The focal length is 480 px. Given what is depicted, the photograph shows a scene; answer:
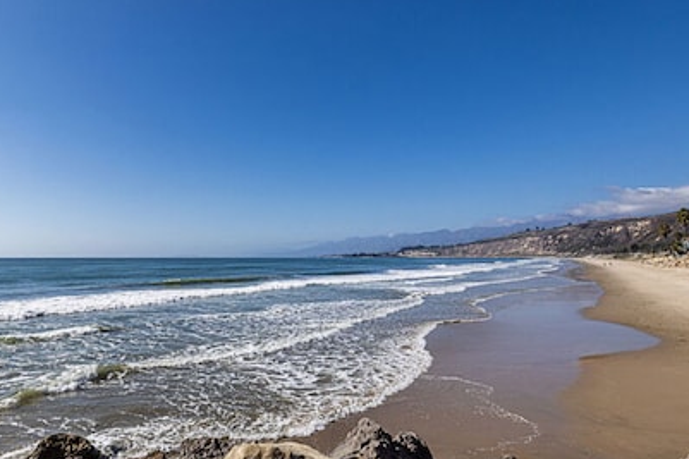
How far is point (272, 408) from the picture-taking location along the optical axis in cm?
906

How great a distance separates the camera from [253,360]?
12911 millimetres

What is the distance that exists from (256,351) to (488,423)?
7.31 metres

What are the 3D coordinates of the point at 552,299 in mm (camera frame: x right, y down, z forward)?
(12232, 4438, 31518)

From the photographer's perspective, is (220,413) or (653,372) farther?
(653,372)

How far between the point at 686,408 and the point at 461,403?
4.03 meters

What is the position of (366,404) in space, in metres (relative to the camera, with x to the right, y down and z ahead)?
(0.38, 3.52, 9.56)

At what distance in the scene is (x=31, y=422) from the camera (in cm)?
758

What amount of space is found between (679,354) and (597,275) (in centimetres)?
4638

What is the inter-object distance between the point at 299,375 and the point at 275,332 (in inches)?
244

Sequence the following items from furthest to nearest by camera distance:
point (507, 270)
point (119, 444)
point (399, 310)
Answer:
point (507, 270) → point (399, 310) → point (119, 444)

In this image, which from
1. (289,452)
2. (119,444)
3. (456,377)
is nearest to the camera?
(289,452)

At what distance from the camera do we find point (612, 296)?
3333 cm

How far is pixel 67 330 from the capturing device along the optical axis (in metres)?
16.6

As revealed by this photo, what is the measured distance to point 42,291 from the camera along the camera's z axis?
33427mm

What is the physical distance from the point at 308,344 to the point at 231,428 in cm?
744

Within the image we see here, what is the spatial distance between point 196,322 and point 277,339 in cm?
549

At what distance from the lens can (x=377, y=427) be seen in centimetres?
482

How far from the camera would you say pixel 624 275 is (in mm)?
56255

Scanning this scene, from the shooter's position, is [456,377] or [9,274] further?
[9,274]

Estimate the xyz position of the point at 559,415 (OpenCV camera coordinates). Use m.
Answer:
(3.84, 3.46, 9.48)

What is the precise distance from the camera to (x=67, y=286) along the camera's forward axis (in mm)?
39332

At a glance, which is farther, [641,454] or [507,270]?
[507,270]
